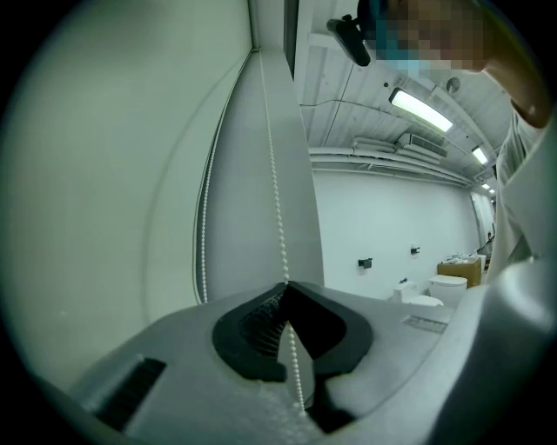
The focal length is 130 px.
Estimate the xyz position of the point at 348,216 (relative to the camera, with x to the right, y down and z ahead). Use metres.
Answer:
(0.966, -0.069, 1.765)

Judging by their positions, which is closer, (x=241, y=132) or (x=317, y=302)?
(x=317, y=302)

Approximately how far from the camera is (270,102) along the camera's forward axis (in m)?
0.29

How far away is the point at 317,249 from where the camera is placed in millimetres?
212

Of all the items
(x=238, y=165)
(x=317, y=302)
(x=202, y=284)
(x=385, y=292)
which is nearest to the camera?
(x=317, y=302)

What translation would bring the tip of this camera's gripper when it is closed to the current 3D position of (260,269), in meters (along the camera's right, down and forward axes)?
(-0.042, 0.026, 0.096)

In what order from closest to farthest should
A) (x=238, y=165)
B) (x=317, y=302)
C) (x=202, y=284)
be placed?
1. (x=317, y=302)
2. (x=202, y=284)
3. (x=238, y=165)

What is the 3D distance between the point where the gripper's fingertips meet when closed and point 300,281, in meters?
0.10

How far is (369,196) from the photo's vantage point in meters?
1.83

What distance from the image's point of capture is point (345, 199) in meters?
1.82

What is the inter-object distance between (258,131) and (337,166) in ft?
6.34

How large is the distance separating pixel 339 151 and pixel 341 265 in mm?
1507

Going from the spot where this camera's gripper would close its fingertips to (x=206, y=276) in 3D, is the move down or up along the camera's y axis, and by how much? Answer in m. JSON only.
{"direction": "down", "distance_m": 0.044}

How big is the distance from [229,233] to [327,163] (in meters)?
2.02

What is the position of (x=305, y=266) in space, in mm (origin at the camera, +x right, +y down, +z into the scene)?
(39, 73, 206)

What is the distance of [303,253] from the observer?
0.21 m

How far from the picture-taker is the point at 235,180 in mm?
241

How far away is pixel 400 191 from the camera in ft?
6.08

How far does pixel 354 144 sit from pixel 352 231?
3.935 feet

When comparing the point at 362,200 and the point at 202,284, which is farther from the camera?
the point at 362,200

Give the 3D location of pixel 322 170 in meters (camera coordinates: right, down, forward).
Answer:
(0.641, -0.797, 1.922)

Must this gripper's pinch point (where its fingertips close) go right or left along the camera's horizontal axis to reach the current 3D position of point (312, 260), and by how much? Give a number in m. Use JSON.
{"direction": "right", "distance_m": 0.042}

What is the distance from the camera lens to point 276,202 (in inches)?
9.04

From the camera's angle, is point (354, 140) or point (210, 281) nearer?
point (210, 281)

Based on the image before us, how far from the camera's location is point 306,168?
0.806 feet

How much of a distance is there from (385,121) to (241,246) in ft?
7.52

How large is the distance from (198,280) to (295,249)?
0.18 m
